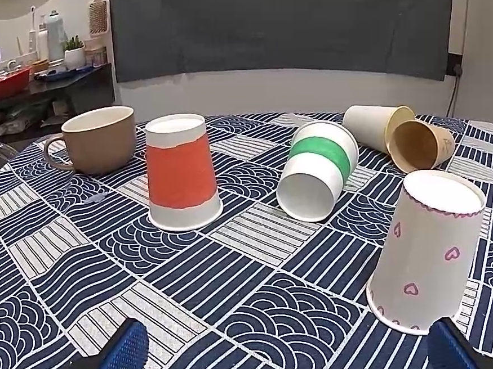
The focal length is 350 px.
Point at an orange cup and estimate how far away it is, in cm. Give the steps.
Position in the image: (185, 201)
Opposite edges: (147, 174), (213, 170)
Size in pixels = sqrt((213 - 147)^2 + (174 - 170)^2) = 66 px
Physical size ≈ 5.8 cm
Depth = focal length * physical size / size in pixels = 350 * 5.8 / 66 = 30.8 cm
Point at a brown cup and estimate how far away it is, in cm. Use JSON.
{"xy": [416, 145], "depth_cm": 42.6}
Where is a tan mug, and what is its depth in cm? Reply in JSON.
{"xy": [100, 138], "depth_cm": 35.8}
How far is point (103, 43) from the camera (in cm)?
88.7
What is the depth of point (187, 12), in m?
0.894
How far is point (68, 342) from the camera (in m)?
0.190
